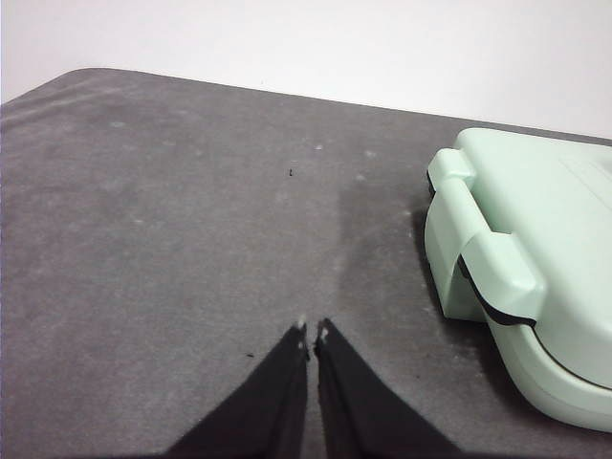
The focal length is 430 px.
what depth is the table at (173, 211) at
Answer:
About 37.0 centimeters.
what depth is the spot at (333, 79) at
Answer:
About 67.5 centimeters.
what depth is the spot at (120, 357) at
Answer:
About 24.4 centimeters.
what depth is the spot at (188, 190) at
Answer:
About 40.2 centimeters.
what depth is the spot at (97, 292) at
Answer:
About 28.2 centimeters.
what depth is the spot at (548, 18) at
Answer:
About 62.2 centimeters.
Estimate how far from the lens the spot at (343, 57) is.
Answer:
The spot at (343, 57) sits about 65.6 centimeters away.
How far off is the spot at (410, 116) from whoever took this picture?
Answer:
I'd say 67.9 centimeters.
